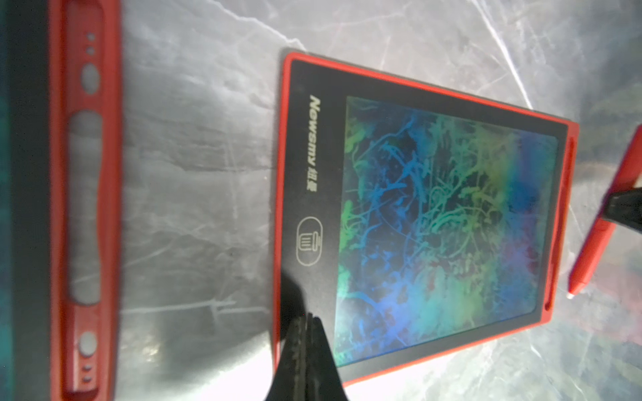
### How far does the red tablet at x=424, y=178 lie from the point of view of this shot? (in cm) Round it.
Around 12 cm.

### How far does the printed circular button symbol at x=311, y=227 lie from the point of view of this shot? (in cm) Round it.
Around 10 cm.

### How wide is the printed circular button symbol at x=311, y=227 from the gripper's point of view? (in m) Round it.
0.01 m, roughly.

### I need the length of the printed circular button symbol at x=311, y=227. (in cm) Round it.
My estimate is 2 cm.

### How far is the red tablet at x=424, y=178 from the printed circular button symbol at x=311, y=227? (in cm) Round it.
approx 7 cm

